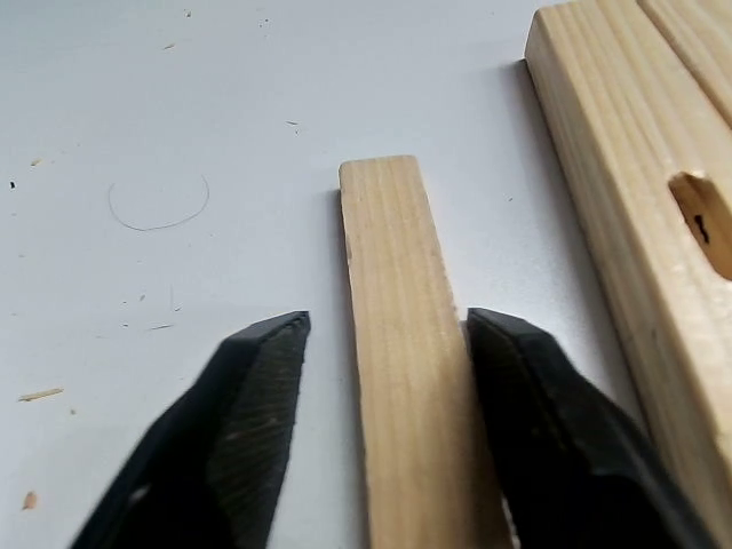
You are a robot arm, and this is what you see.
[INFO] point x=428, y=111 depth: 0.132 metres
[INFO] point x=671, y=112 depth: 0.100 metres
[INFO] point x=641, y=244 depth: 0.083 metres
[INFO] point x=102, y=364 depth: 0.095 metres
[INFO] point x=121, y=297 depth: 0.104 metres
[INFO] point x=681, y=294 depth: 0.076 metres
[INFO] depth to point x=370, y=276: 0.096 metres
